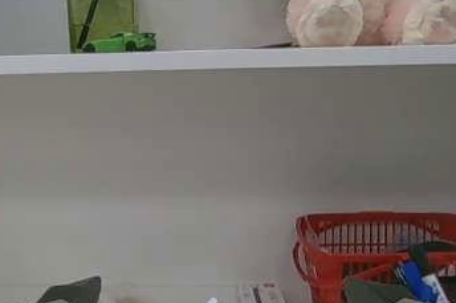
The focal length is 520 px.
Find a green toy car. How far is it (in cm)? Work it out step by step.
Location: (125, 41)
Opposite edges: (86, 43), (155, 43)
Size in the image = 155 - 86 = 69 px
Actual size ≈ 7.2 cm
Distance from the camera = focal length · actual size / size in the image = 520 · 7.2 / 69 = 54.3 cm
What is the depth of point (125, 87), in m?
0.754
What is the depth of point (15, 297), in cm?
78.6
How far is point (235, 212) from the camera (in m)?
0.778
